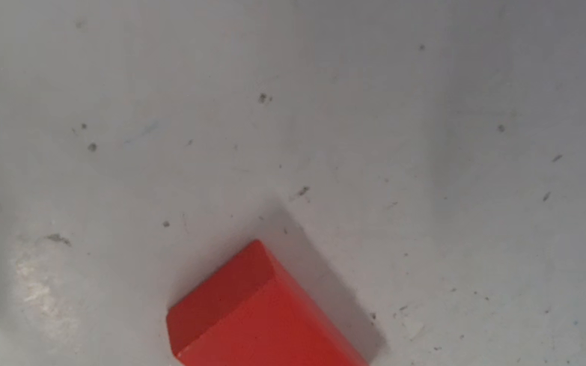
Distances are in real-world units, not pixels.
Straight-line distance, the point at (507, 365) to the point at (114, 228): 0.14 m.
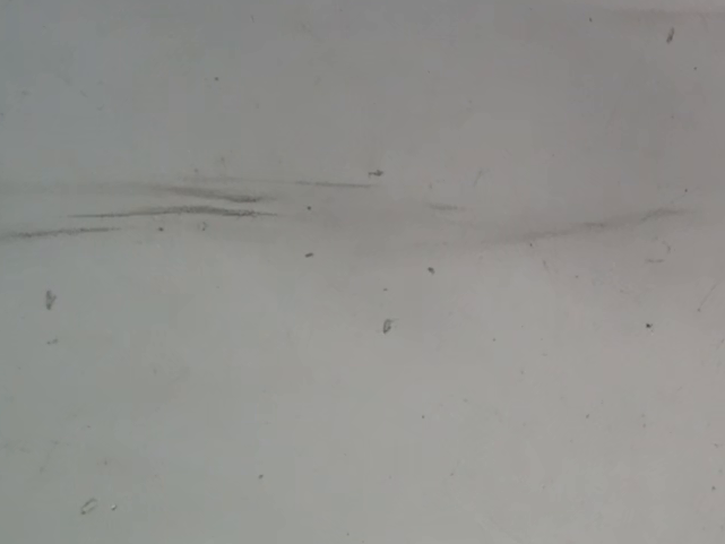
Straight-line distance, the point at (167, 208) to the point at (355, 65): 0.05 m.
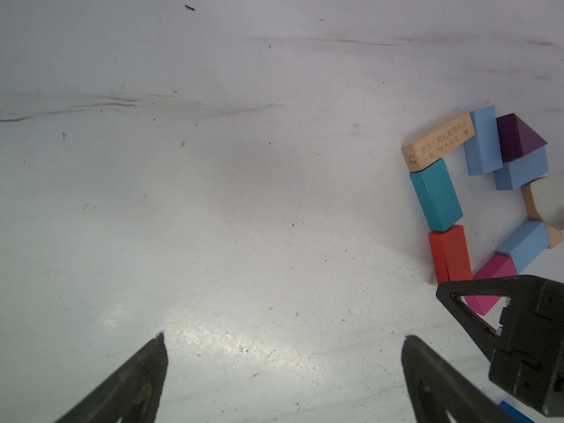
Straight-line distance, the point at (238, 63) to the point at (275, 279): 0.16 m.
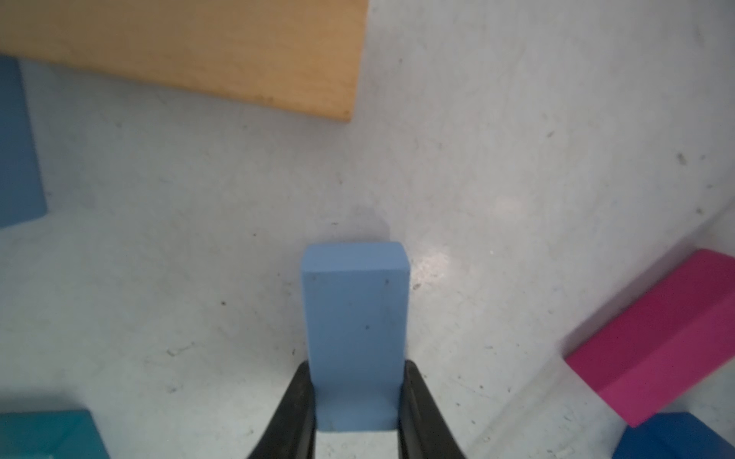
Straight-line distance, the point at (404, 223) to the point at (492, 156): 0.03 m.
